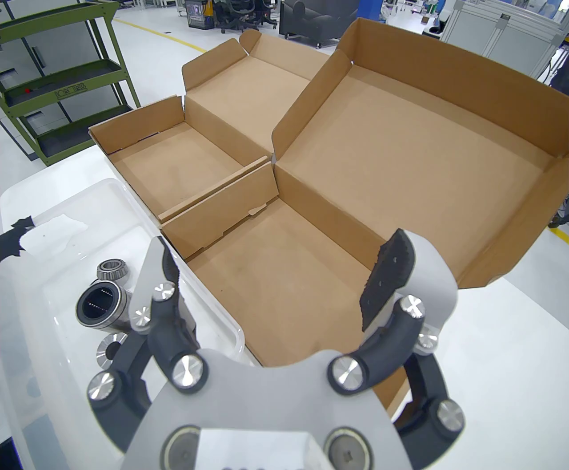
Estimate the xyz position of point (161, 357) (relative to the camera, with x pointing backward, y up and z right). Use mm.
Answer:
(-66, -42, -38)

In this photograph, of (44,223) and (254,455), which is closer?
(254,455)

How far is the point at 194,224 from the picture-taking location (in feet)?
1.018

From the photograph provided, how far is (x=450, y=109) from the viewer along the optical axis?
10.25 inches

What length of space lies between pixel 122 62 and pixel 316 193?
1487mm

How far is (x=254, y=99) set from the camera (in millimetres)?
447

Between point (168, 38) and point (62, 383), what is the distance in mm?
3880

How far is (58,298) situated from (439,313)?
1.443 feet

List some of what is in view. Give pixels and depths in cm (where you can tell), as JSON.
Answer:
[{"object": "tapered bearing", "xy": [111, 269], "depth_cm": 28.8}, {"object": "black scrap", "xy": [10, 243]}, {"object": "dark bore", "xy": [99, 306], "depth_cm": 24.1}]

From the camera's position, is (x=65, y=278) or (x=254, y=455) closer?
(x=254, y=455)

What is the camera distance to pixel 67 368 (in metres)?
0.240

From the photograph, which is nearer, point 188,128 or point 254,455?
point 254,455

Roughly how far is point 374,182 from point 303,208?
11.7 cm

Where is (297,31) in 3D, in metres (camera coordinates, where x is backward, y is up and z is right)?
(-2.632, 2.530, 0.241)

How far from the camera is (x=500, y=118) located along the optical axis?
0.759ft

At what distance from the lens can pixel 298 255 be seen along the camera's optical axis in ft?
1.094

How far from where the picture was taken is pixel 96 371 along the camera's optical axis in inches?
9.50

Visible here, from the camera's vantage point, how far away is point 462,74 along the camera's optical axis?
232 mm
